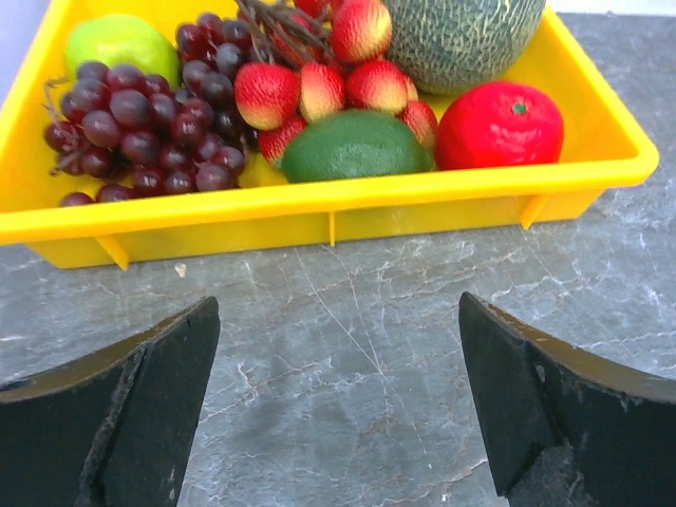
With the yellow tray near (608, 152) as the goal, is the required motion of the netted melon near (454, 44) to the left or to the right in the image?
Right
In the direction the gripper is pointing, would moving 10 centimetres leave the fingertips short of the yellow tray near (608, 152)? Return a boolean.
True
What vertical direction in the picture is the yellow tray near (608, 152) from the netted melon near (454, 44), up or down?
Down
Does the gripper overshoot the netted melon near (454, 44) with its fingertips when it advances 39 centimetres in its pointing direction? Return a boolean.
True
